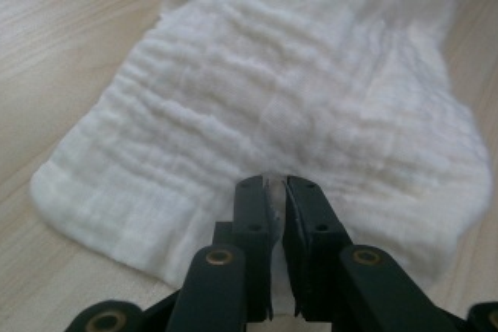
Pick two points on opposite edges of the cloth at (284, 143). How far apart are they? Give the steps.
Actual span ≈ 16.9 cm
Edges: (58, 143), (483, 143)
Span in pixels = 483 - 58 = 425 px
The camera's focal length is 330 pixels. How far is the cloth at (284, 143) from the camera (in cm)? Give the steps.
Distance from the camera = focal length × actual span / span in pixels = 330 × 16.9 / 425 = 13.1 cm
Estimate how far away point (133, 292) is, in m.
0.100
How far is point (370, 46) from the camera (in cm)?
16.1
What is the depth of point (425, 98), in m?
0.143
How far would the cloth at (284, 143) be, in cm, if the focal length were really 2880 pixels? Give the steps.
Distance from the camera = focal length × actual span / span in pixels = 2880 × 16.9 / 425 = 114.5 cm
